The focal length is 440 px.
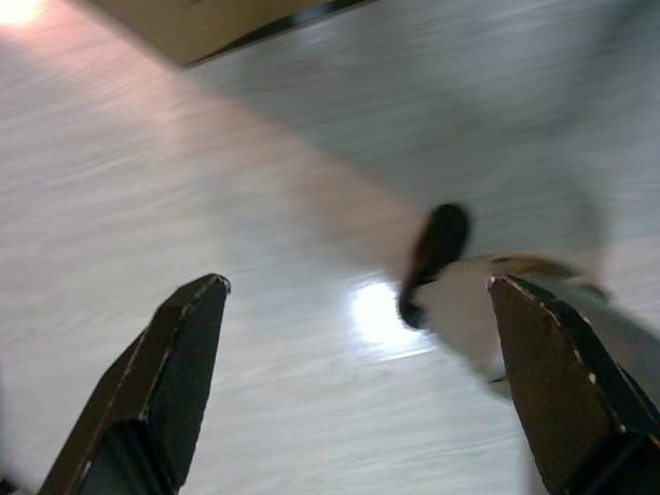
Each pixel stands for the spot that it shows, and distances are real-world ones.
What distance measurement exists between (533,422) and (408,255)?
0.542m

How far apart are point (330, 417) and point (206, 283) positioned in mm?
614

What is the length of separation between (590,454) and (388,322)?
22.60 inches

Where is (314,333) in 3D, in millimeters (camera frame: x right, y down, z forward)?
(-23, 126, 644)

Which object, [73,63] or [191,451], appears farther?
[73,63]

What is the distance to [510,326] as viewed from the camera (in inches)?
4.06

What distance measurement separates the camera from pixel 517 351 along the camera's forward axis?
0.324ft

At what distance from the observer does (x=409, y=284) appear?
0.628m

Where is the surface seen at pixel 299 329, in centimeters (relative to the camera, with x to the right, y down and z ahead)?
(-4.5, 12.0, 64.4)

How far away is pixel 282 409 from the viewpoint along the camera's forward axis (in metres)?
0.665

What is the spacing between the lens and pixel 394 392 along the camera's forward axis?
25.59 inches

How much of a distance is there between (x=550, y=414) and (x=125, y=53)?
2.310 feet

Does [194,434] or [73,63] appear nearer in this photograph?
[194,434]

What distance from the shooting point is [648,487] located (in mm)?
69

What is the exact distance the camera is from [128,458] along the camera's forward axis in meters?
0.068

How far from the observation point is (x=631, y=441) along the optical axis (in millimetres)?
65

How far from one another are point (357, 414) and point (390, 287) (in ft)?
0.655

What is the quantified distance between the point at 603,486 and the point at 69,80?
2.467ft

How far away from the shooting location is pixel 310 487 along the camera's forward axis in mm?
677

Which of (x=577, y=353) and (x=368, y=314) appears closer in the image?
(x=577, y=353)

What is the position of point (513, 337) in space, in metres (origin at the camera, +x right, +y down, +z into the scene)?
(0.042, 0.021, 0.101)
